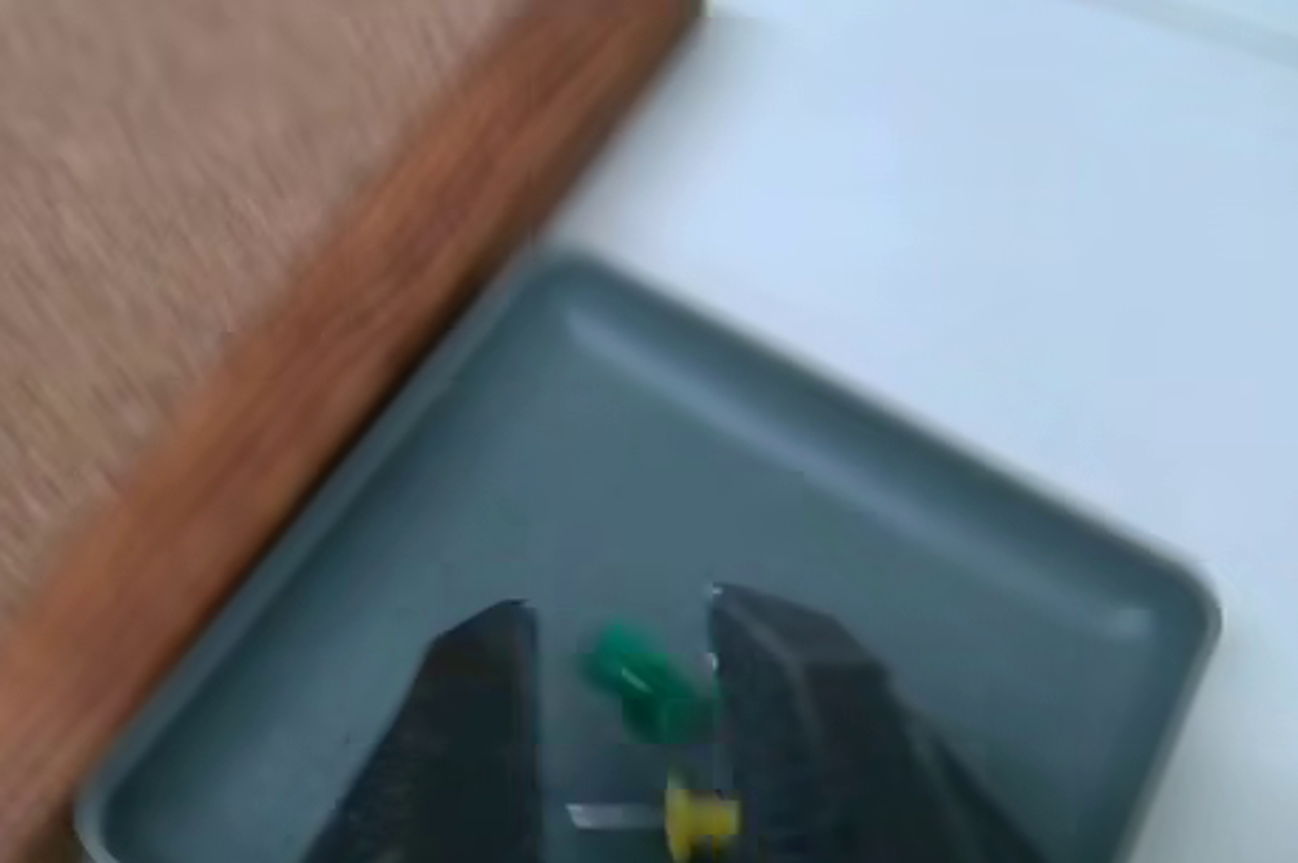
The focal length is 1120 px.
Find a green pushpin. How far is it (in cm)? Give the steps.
Pixel: (660, 699)
Endpoints: (591, 643), (701, 738)
Size in the image = √((701 - 591)² + (738 - 643)²) = 145 px
Physical size ≈ 1.6 cm
Distance = focal length × physical size / size in the image = 1120 × 1.6 / 145 = 12.4 cm
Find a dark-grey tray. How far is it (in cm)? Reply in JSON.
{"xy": [597, 458], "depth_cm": 13.8}
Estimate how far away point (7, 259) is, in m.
0.141
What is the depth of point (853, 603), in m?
0.132
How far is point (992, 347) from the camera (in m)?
0.156
